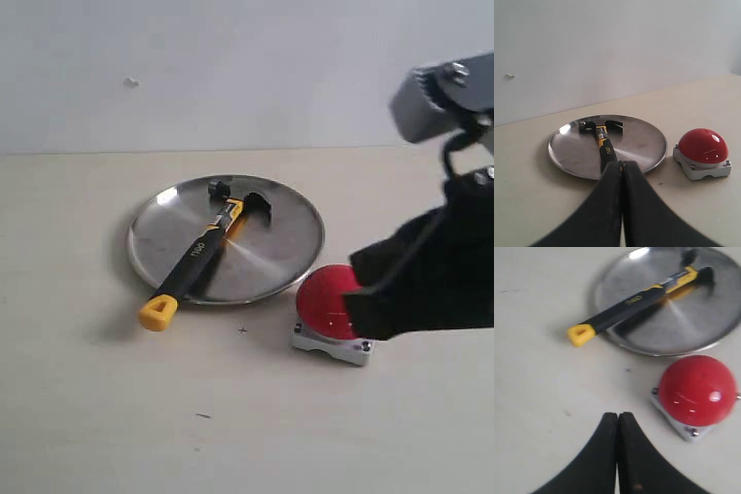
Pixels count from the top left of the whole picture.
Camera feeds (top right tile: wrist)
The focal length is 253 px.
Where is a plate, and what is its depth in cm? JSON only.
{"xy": [570, 149], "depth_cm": 55.9}
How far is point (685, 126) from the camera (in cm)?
66.1
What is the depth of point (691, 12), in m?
0.825
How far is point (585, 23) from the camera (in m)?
0.674
